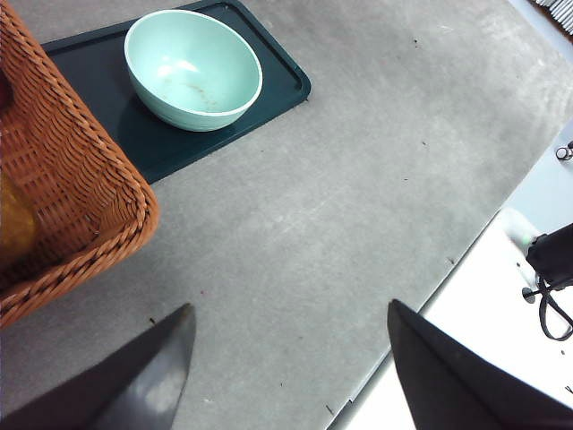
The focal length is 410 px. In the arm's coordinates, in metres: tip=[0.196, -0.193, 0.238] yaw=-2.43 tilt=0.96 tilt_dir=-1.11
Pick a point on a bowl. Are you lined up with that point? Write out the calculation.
Bowl: at (192, 67)
Where the gripper would land if lowered vertically: (197, 405)
Error right in the image ≈ -0.046 m
Error up in the image ≈ 0.314 m
Image right, in the arm's axes = (cos(yaw), sin(yaw)) = (cos(-2.43), sin(-2.43)) = (-0.757, -0.653)
Image up, in the arm's axes = (-sin(yaw), cos(yaw)) = (0.653, -0.757)
Move = error right × image right + error up × image up = -0.046 × (-0.757, -0.653) + 0.314 × (0.653, -0.757) = (0.240, -0.208) m
Goal = tip + move = (0.196, -0.193) + (0.240, -0.208) = (0.436, -0.401) m
Distance to move = √(0.240² + (-0.208)²) = 0.318 m
Lined up (within 0.02 m)? 0.318 ≥ 0.02, so no
